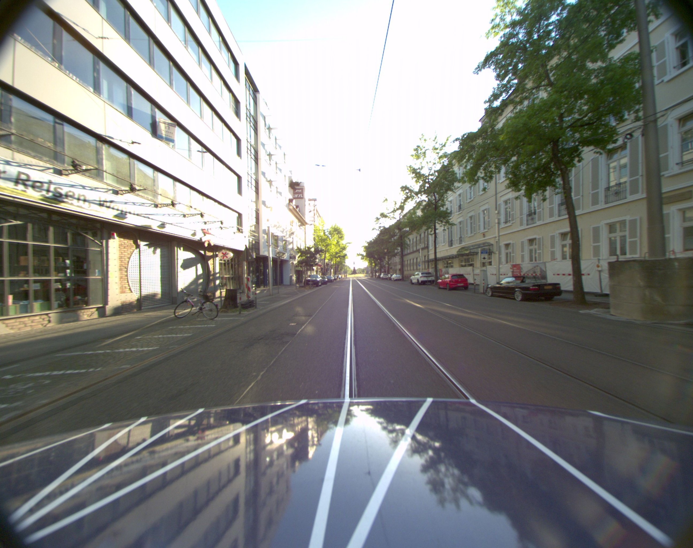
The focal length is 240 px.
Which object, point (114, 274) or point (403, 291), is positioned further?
point (403, 291)

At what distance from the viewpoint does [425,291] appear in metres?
20.3

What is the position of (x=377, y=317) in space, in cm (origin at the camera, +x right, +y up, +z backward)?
(110, -152, -912)

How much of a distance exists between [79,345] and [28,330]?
2882 millimetres

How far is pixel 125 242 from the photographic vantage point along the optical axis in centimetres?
1025

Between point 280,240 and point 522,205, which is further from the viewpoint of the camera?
point 280,240

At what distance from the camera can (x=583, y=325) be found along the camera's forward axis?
7308mm

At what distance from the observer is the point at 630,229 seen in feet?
39.7

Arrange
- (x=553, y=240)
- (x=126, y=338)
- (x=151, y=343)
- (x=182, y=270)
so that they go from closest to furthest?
(x=151, y=343)
(x=126, y=338)
(x=182, y=270)
(x=553, y=240)

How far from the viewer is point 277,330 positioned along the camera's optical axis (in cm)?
751

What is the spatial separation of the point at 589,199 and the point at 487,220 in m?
11.0

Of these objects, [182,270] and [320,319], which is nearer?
[320,319]

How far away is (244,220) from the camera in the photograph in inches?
798

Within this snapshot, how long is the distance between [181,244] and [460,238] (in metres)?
29.8

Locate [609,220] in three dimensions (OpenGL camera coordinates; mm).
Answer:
(14067, 3020, -13081)

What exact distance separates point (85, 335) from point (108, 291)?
10.5 feet

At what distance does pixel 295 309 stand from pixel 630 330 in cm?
1160

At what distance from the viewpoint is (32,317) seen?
23.7ft

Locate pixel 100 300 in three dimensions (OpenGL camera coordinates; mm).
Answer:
(-9495, -920, -9323)

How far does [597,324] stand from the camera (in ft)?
24.4

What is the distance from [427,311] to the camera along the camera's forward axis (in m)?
10.4

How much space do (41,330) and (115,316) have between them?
7.44 feet

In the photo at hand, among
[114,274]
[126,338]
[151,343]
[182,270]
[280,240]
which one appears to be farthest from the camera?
[280,240]
